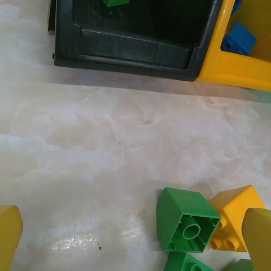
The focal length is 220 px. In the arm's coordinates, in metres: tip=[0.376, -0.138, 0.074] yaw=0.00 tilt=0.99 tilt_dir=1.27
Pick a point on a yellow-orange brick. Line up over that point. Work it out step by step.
Yellow-orange brick: at (235, 216)
Going straight down, the gripper lands at: (92, 228)
Gap right in the picture ≈ 0.090 m
Gap up in the picture ≈ 0.009 m
Picture right, in the arm's axes = (cos(yaw), sin(yaw)) = (cos(0.00), sin(0.00)) = (1.000, 0.000)
Picture up, in the arm's axes = (-sin(yaw), cos(yaw)) = (0.000, 1.000)
Move = gap right · picture right + gap up · picture up = 0.090 · (1.000, 0.000) + 0.009 · (0.000, 1.000) = (0.090, 0.009) m
Goal = tip + move = (0.376, -0.138) + (0.090, 0.009) = (0.466, -0.129) m
Length of the move = √(0.090² + 0.009²) = 0.090 m
Lined up already (within 0.02 m)? 0.090 ≥ 0.02, so no
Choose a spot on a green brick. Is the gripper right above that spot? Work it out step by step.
Green brick: at (185, 220)
Going straight down, the gripper lands at: (92, 228)
Gap right in the picture ≈ 0.057 m
Gap up in the picture ≈ 0.006 m
Picture right, in the arm's axes = (cos(yaw), sin(yaw)) = (cos(0.00), sin(0.00)) = (1.000, 0.000)
Picture up, in the arm's axes = (-sin(yaw), cos(yaw)) = (0.000, 1.000)
Move = gap right · picture right + gap up · picture up = 0.057 · (1.000, 0.000) + 0.006 · (0.000, 1.000) = (0.057, 0.006) m
Goal = tip + move = (0.376, -0.138) + (0.057, 0.006) = (0.433, -0.132) m
Length of the move = √(0.057² + 0.006²) = 0.057 m
Lined up (within 0.02 m)? 0.057 ≥ 0.02, so no
